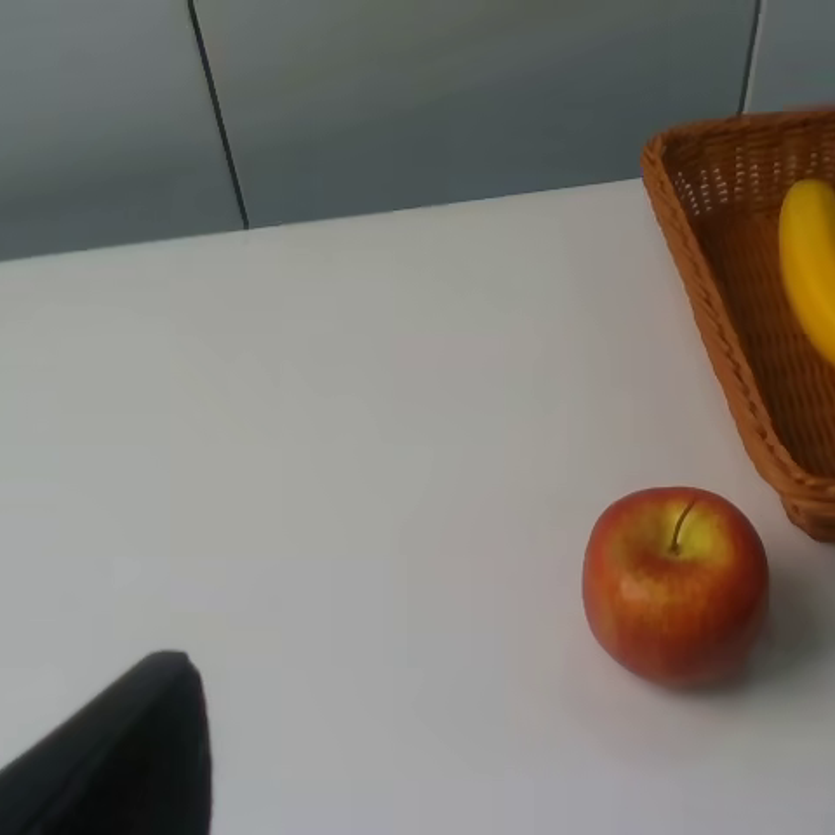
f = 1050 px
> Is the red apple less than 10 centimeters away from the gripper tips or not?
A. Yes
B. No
B
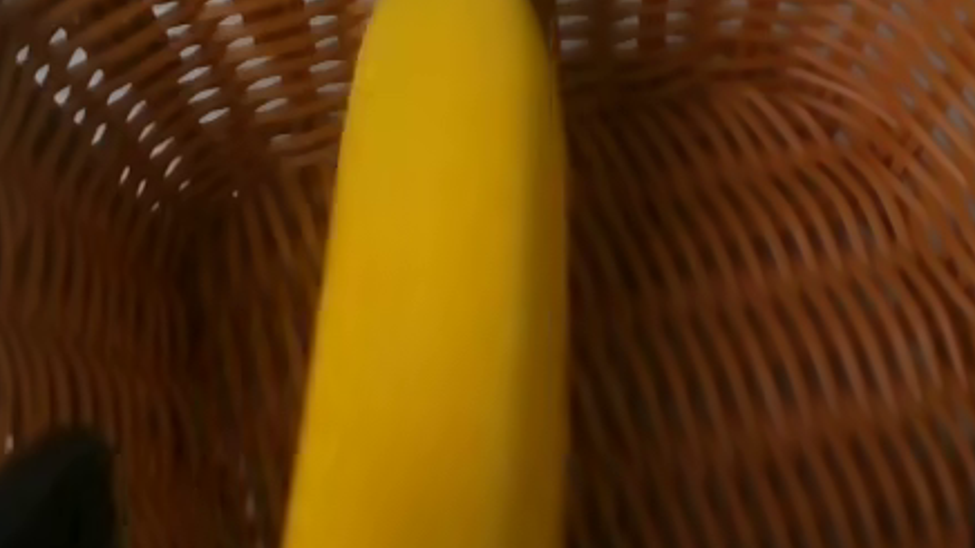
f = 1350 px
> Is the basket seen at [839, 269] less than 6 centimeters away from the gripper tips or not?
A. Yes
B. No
B
